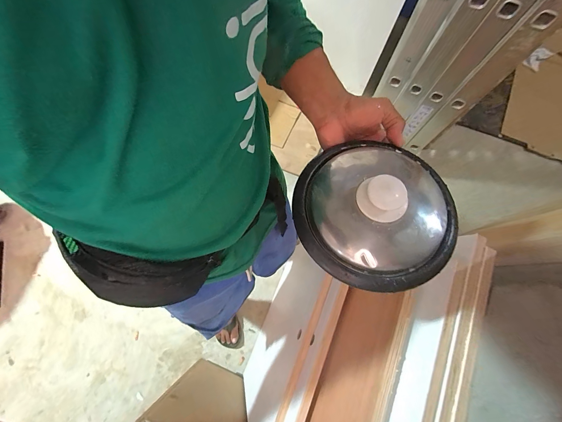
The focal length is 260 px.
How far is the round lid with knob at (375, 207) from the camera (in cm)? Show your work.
Edge pixels: (293, 216), (457, 216)
True size ≈ 19.6 cm
Apparent size = 457 − 293 = 164 px
Depth = focal length × true size ÷ apparent size = 260 × 19.6 ÷ 164 = 31.1 cm
